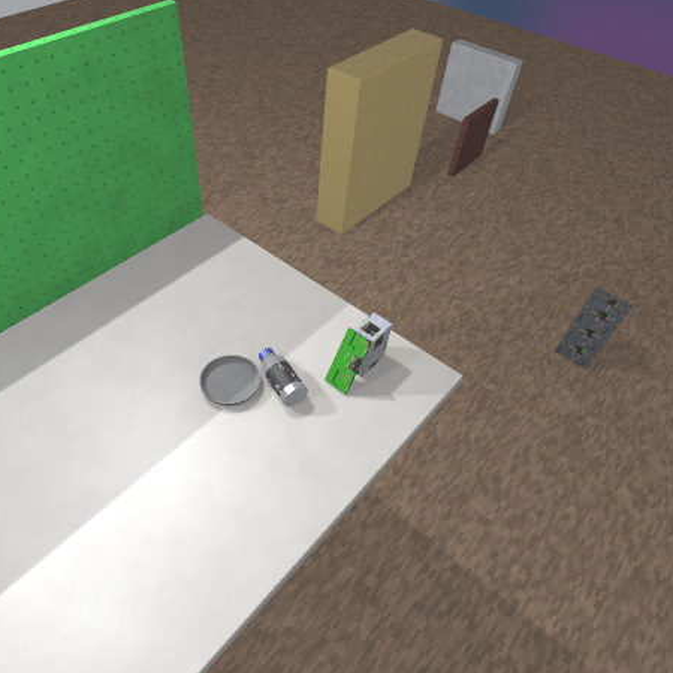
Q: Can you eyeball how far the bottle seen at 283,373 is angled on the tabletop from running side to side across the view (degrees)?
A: 57°
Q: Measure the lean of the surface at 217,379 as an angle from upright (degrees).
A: 89°
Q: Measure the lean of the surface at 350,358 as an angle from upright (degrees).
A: 27°
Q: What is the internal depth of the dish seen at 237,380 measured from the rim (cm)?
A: 1.5 cm
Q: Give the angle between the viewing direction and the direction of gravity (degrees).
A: 41°
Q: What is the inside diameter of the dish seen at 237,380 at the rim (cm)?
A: 10.5 cm
